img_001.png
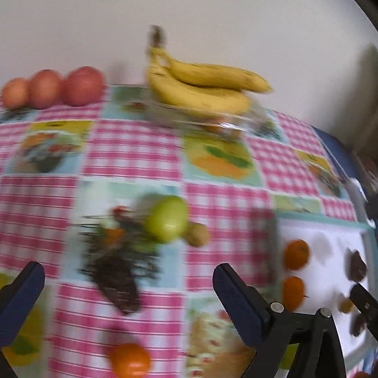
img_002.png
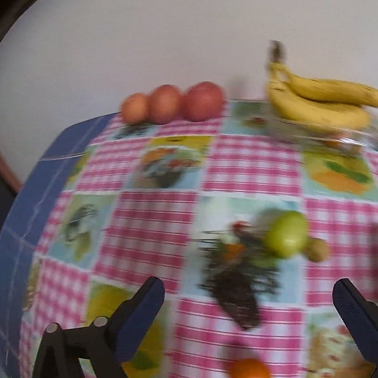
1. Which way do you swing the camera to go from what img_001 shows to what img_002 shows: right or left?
Left
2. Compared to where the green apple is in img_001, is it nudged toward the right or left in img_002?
Right
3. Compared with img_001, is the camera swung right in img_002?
No
